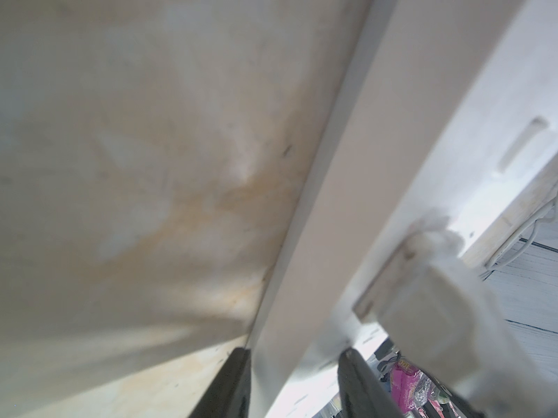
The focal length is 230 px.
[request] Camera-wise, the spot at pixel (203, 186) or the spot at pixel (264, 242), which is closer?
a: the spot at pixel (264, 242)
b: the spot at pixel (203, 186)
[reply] b
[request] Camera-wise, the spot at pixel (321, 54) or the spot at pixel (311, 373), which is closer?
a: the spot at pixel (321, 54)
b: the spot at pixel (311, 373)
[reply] a
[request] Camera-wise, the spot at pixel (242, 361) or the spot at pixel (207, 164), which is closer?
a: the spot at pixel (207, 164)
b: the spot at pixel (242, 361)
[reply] a
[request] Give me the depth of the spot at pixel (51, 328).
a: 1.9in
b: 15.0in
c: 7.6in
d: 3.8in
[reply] a
